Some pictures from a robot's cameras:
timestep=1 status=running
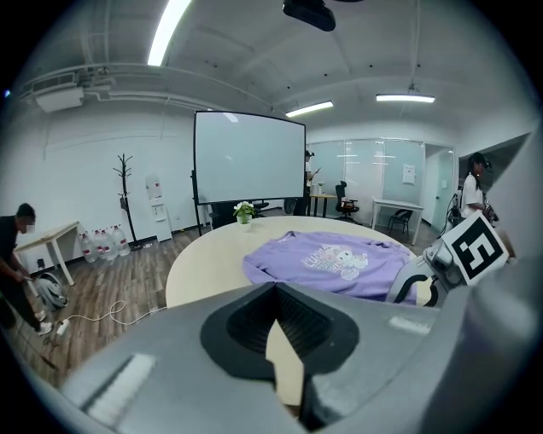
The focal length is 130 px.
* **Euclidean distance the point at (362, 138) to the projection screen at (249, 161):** 3.54 meters
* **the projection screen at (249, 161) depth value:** 1.21 meters
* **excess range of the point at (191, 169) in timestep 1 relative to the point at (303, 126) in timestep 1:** 1.22 meters
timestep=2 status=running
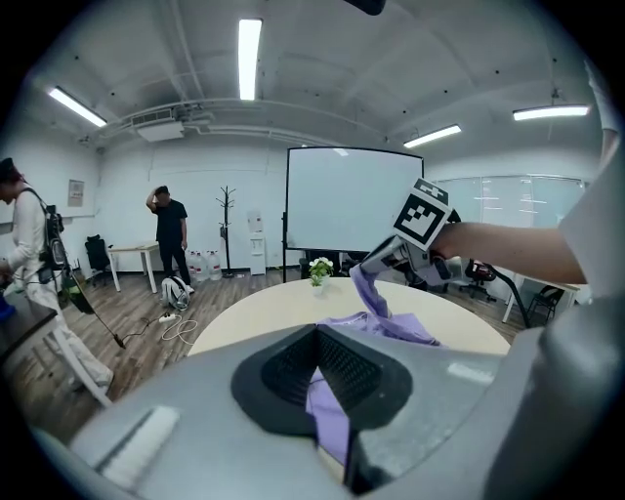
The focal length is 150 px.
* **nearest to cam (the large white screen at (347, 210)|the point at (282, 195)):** the large white screen at (347, 210)
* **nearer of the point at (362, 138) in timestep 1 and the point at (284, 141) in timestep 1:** the point at (284, 141) in timestep 1
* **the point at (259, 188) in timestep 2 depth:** 2.76 meters
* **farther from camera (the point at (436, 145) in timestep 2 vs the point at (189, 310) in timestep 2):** the point at (436, 145) in timestep 2
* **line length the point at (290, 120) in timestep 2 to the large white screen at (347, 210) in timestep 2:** 2.94 meters
